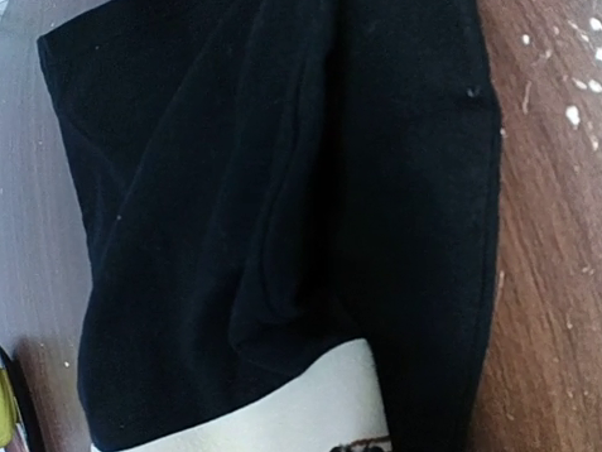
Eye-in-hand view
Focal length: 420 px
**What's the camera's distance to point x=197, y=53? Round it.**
15 centimeters

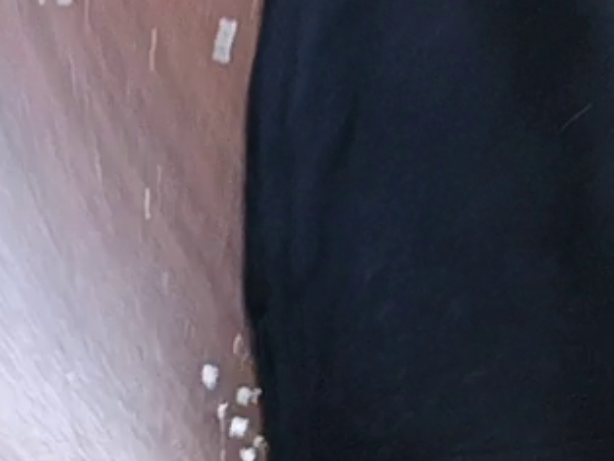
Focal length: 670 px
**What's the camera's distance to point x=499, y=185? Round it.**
18 centimeters

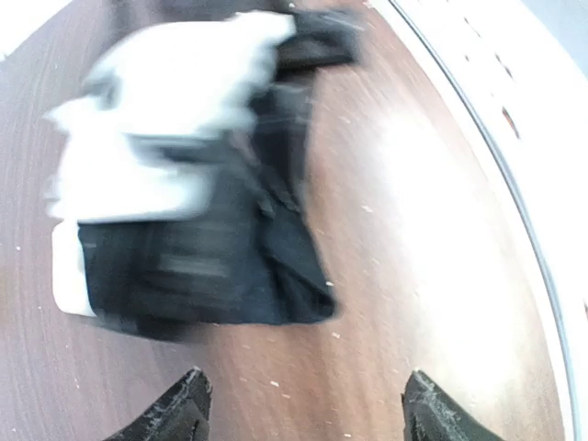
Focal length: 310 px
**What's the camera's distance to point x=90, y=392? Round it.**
18 centimeters

